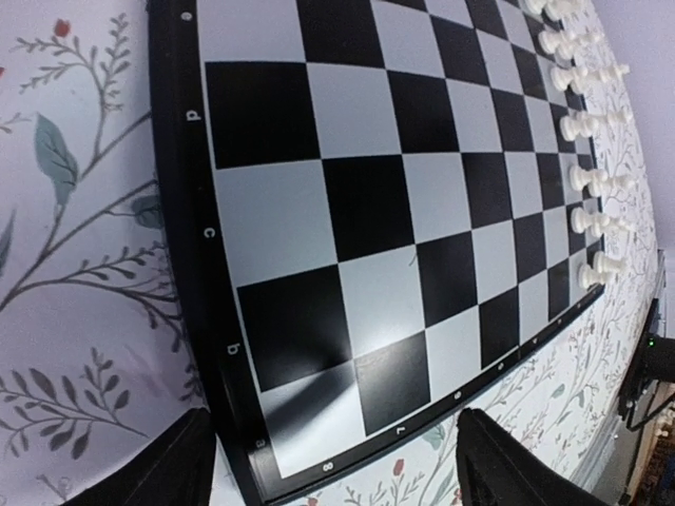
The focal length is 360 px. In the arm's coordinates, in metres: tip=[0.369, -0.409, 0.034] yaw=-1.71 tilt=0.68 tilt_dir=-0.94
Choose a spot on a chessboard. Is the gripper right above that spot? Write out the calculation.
Chessboard: pixel (371, 199)
Spot straight below the gripper: (315, 413)
Offset right in the image ≈ 0.020 m
Offset up in the image ≈ 0.067 m
Image right, in the arm's axes = (cos(yaw), sin(yaw)) = (cos(-1.71), sin(-1.71)) = (-0.139, -0.990)
Image up, in the arm's axes = (-sin(yaw), cos(yaw)) = (0.990, -0.139)
Move = offset right × image right + offset up × image up = 0.020 × (-0.139, -0.990) + 0.067 × (0.990, -0.139) = (0.064, -0.029) m
Goal = tip + move = (0.369, -0.409) + (0.064, -0.029) = (0.433, -0.438) m
Length of the move = √(0.064² + (-0.029)²) = 0.070 m
Lined up (within 0.02 m)? 0.070 ≥ 0.02, so no
